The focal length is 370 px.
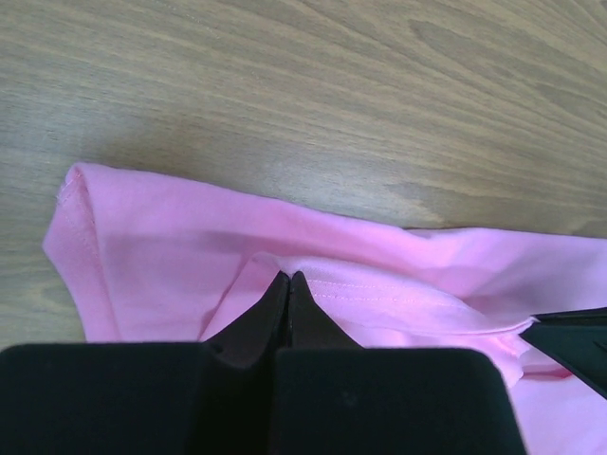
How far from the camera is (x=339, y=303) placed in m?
0.214

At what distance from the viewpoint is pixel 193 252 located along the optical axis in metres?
0.179

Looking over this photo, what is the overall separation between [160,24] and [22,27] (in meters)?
0.052

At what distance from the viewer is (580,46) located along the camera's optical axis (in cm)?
26.9

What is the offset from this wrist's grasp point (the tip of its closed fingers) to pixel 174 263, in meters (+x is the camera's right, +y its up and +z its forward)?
(-0.057, 0.004, 0.028)

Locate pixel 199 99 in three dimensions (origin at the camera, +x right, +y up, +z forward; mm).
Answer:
(-50, 63, 175)

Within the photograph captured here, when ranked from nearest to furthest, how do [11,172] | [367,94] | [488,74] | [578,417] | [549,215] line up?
[11,172]
[367,94]
[488,74]
[549,215]
[578,417]

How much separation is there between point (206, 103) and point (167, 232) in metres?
0.064

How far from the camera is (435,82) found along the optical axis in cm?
22.5

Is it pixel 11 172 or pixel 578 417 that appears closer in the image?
pixel 11 172

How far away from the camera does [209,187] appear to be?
0.179 metres

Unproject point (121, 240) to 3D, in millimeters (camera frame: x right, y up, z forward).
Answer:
(-81, -4, 163)

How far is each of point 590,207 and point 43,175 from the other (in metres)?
0.378

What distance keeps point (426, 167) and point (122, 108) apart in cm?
17.2

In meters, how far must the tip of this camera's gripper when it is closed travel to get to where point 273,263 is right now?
0.047

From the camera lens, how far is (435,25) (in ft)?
0.715

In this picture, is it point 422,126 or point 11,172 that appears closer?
point 11,172

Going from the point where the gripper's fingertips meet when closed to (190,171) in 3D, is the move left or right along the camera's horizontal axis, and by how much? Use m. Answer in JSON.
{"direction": "left", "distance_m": 0.049}

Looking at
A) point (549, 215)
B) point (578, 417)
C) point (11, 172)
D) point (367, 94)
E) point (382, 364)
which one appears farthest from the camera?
point (578, 417)

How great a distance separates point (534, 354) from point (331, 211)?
8.11 inches

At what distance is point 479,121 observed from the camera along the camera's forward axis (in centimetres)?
24.3

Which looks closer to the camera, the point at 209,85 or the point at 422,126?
the point at 209,85

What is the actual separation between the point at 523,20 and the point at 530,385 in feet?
0.889

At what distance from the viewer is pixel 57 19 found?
0.488 ft

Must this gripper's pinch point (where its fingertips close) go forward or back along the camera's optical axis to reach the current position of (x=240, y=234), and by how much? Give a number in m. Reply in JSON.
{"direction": "forward", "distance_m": 0.038}

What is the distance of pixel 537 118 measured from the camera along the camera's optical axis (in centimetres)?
26.4

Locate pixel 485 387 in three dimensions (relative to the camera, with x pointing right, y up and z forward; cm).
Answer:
(1.5, -1.3, 3.1)
